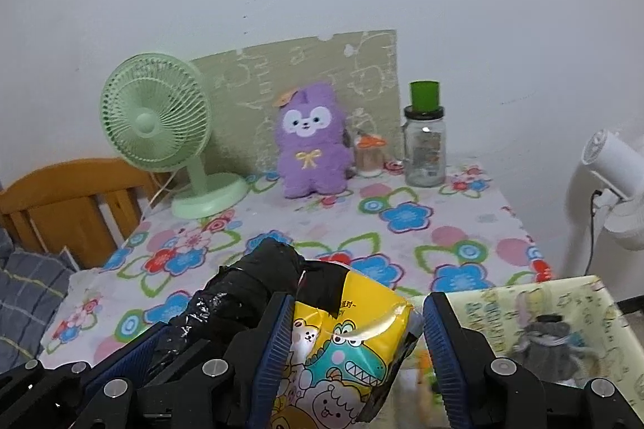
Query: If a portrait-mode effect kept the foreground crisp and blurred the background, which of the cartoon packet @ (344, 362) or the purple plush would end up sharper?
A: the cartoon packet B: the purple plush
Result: A
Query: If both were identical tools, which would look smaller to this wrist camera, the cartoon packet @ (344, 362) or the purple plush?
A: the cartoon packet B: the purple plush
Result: B
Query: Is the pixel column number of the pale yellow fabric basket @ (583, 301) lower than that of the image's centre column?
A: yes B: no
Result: B
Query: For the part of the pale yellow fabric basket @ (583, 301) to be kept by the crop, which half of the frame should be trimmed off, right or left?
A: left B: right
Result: A
